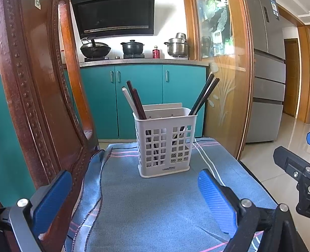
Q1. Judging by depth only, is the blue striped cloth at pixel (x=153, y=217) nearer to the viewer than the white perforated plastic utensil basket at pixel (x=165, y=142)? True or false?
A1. True.

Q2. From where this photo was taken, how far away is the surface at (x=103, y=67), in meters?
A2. Approximately 1.219 meters.

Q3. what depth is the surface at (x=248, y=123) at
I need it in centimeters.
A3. Approximately 87.8 centimeters.

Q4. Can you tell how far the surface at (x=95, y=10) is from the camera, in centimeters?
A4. Approximately 123.3 centimeters.

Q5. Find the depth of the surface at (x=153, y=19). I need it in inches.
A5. Approximately 56.4 inches.

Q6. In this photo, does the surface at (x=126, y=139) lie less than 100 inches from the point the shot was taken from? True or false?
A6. True.

